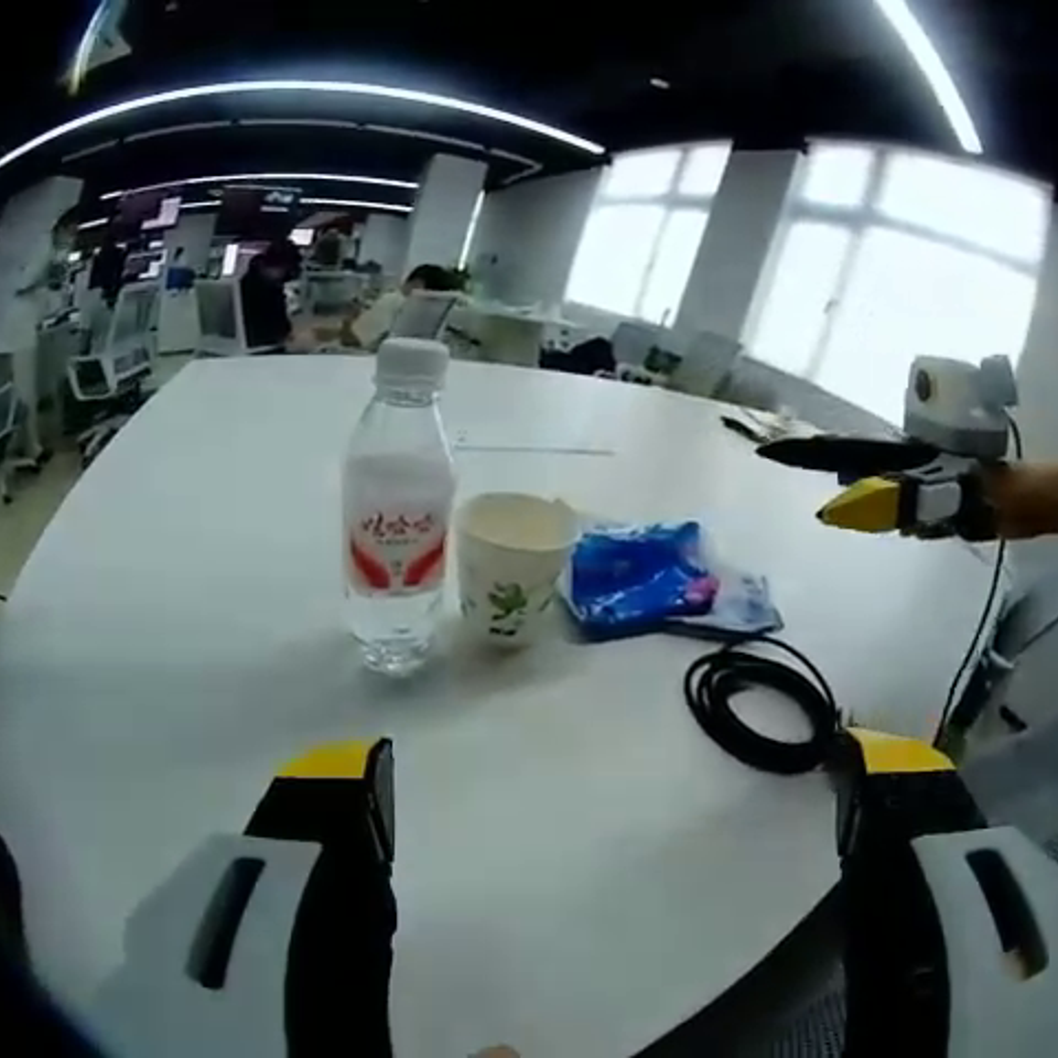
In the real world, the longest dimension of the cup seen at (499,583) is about 9.4 centimeters.
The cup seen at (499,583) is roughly 6.0 centimeters across.
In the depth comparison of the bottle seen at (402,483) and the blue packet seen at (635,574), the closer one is the bottle.
